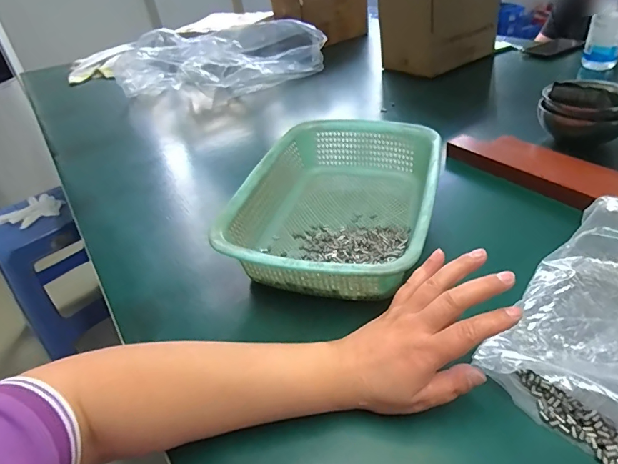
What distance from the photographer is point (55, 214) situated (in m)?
1.306

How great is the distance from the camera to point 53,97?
124.8 centimetres

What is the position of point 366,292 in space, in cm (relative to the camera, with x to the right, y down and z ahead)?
(5.7, 5.9, 41.0)

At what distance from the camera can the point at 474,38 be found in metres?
0.973

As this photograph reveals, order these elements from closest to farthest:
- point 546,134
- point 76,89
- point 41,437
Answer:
point 41,437 < point 546,134 < point 76,89

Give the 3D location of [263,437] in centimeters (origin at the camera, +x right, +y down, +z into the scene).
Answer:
(-3.3, 15.4, 32.7)

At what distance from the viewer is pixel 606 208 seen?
0.402m

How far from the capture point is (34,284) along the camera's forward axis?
1597 mm

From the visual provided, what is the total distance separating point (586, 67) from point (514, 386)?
3.012ft

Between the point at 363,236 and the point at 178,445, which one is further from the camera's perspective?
the point at 363,236

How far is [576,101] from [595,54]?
43.7cm

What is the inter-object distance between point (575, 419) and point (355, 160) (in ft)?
1.393

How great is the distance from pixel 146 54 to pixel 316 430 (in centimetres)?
99.9

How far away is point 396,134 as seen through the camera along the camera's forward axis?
575 millimetres

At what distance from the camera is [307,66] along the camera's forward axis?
1.053 meters

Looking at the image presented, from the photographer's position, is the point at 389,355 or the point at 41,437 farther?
the point at 389,355

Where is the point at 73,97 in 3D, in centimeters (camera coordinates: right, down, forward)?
(-68.7, -39.7, 124.3)

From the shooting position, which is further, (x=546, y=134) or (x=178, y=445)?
(x=546, y=134)

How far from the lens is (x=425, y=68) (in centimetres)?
98.2

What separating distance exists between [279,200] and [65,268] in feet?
4.559

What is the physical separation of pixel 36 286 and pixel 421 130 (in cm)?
159.9

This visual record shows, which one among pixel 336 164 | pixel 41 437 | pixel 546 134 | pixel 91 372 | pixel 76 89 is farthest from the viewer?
pixel 76 89

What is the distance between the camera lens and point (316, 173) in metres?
0.631
